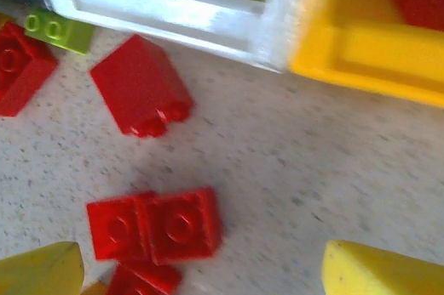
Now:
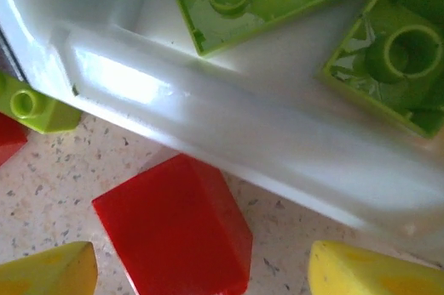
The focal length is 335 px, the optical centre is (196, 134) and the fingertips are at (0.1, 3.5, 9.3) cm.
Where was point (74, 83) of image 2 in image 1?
[75, 2]
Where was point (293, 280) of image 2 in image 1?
[224, 129]
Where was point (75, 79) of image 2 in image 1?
out of view
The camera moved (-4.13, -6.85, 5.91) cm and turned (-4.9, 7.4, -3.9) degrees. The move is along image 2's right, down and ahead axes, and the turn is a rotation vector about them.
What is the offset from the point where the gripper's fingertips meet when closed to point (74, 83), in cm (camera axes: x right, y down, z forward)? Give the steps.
In image 1: (75, 2)
Lens distortion: small
With the camera's turn undone = (75, 2) rotated by (4.9, -7.4, 3.9) degrees = (29, -52)
Disparity in y = -52 - 83 = -135 px
Pixels from centre = -52 - 134 = -186 px
Depth = (focal length * move down - pixels from centre * move ahead) / disparity = (335 * (-6.85) - (-186) * 5.91) / (-135) = (-2294.75 - (-1099.26)) / (-135) = -1195.49 / (-135) = 8.9 cm
Right of the camera = (x - centre x) * depth / focal length = (74 - 196) * 8.9 / 335 = -3.2 cm
Down from the camera = (y - centre y) * depth / focal length = (83 - 134) * 8.9 / 335 = -1.4 cm
Offset = (right, down, depth) - fingertips = (-3.2, -1.4, 8.9) - (0.1, 3.5, 9.3) = (-3.3, -4.9, -0.4) cm
If I closed now, would that point be between the fingertips? no
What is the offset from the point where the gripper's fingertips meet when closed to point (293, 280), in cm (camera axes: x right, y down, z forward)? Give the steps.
In image 1: (224, 129)
Lens distortion: small
With the camera's turn undone = (224, 129) rotated by (4.9, -7.4, 3.9) degrees = (182, 101)
Disparity in y = 101 - 280 = -179 px
Pixels from centre = 101 - 134 = -33 px
Depth = (focal length * move down - pixels from centre * move ahead) / disparity = (335 * (-6.85) - (-33) * 5.91) / (-179) = (-2294.75 - (-195.03)) / (-179) = -2099.72 / (-179) = 11.7 cm
Right of the camera = (x - centre x) * depth / focal length = (293 - 196) * 11.7 / 335 = 3.4 cm
Down from the camera = (y - centre y) * depth / focal length = (280 - 134) * 11.7 / 335 = 5.1 cm
Offset = (right, down, depth) - fingertips = (3.4, 5.1, 11.7) - (0.1, 3.5, 9.3) = (3.3, 1.6, 2.4) cm
If I closed now, would that point be between the fingertips? no
